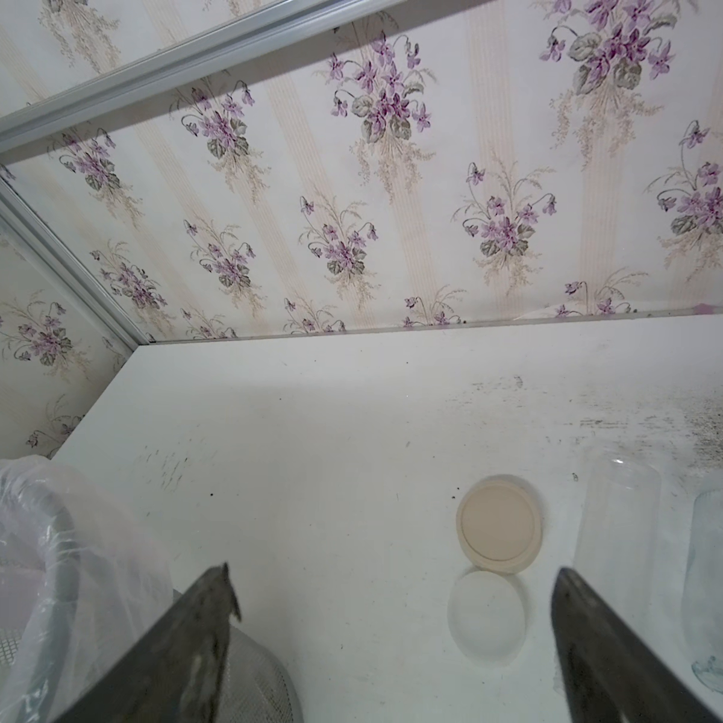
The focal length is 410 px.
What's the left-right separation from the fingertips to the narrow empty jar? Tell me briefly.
209mm right, approximately.
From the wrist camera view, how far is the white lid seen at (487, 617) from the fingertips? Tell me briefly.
Estimated at 317mm.
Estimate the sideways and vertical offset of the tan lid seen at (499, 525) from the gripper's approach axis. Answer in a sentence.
Go 106mm right and 224mm down.
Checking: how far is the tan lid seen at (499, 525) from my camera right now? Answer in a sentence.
It's 396mm away.
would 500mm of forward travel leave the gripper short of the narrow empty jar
No
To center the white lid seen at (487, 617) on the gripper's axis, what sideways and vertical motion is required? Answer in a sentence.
The gripper should go 85mm right and 259mm down.
